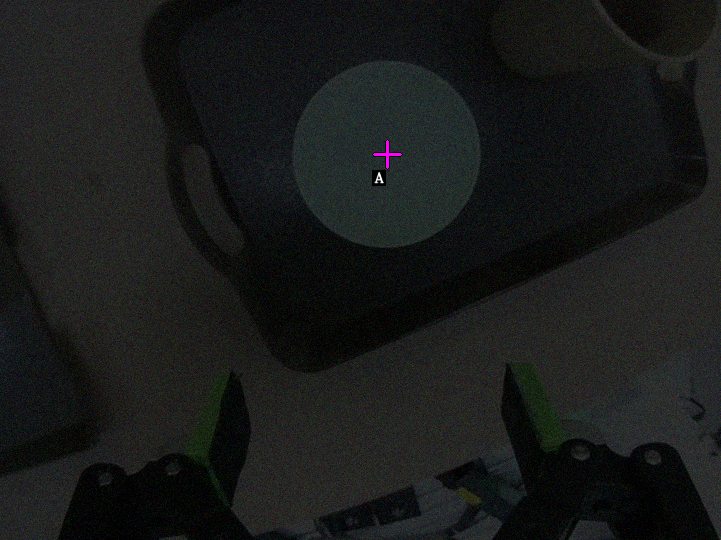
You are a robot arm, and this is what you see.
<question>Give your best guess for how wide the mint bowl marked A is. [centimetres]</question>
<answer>11.4 cm</answer>
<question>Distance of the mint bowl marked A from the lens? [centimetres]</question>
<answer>28.8 cm</answer>
